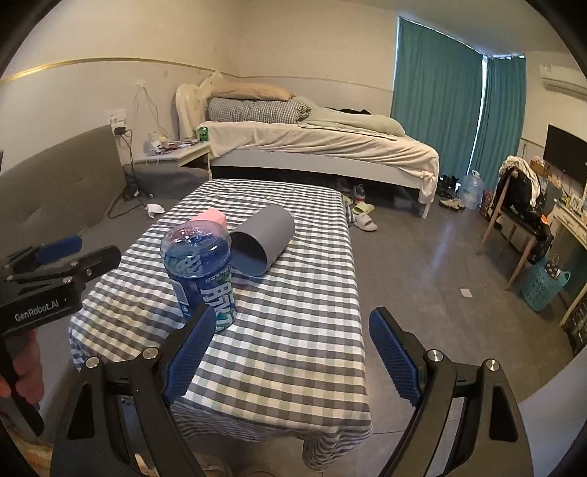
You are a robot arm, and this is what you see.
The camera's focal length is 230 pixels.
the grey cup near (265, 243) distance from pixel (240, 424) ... 21.6 centimetres.
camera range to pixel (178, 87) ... 135.7 centimetres.
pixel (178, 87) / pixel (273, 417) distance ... 210.8 centimetres.
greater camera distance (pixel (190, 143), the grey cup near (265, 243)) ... Pixel (190, 143).
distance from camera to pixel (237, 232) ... 28.8 centimetres.
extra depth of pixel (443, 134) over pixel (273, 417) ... 237.5 centimetres.
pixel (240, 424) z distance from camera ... 16.4 centimetres.
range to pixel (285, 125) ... 157.0 centimetres.
